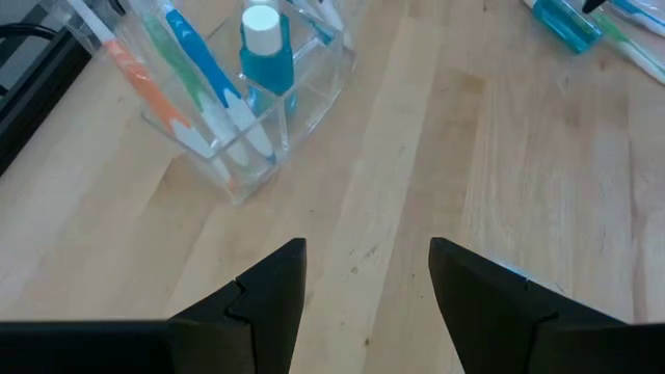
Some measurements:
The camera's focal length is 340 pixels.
**From this camera angle, which side of the white cap at (262, 26) should you avoid searching to find the small teal-filled bottle at (580, 34): left or right? Answer in JSON.**
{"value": "left"}

**Which side border of the image, left or right, has more space between it and the small teal-filled bottle at (580, 34)? Answer in JSON.**
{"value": "left"}

**With only the camera's flash as light, would the white cap at (262, 26) receive more flash light than the small teal-filled bottle at (580, 34)? Answer in JSON.**
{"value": "yes"}

**If the robot's leftward approach in the camera view was meant to end in line with the white cap at (262, 26), which error did it make, overshot or stopped short? Answer in JSON.**
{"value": "stopped short"}

**Would a depth camera at this viewpoint give the white cap at (262, 26) a lesser depth reading than the small teal-filled bottle at (580, 34)? Answer in JSON.**
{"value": "yes"}

